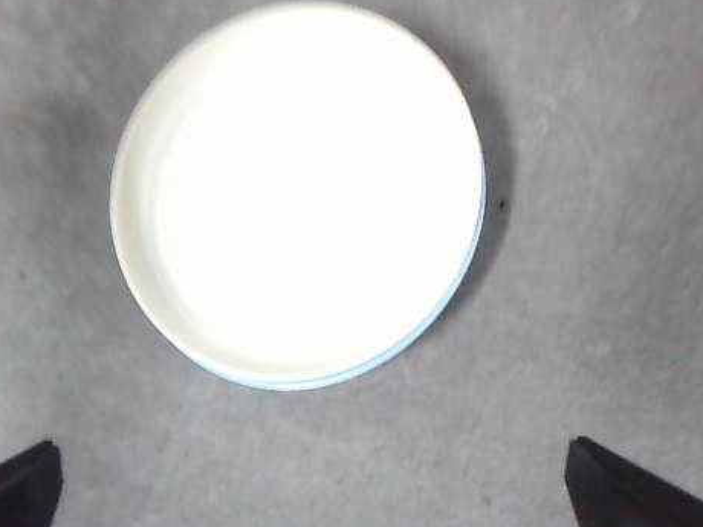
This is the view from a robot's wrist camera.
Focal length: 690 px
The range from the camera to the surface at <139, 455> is 0.384 m.
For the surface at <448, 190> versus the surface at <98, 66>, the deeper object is the surface at <98, 66>.
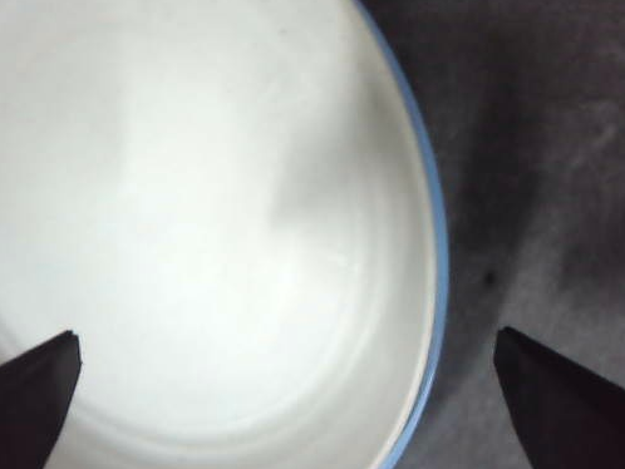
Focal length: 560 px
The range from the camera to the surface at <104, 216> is 0.189 m.
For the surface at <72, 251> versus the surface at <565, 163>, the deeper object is the surface at <72, 251>.
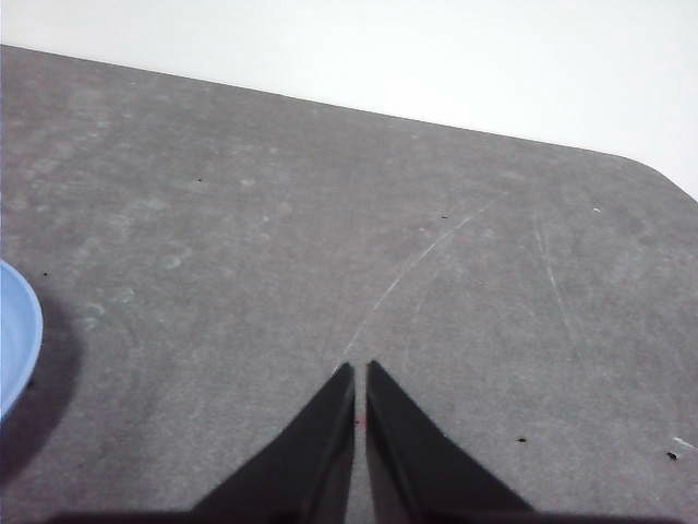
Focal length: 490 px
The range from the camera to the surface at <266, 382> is 0.269 m.
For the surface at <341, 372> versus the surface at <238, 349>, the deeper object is the surface at <238, 349>.
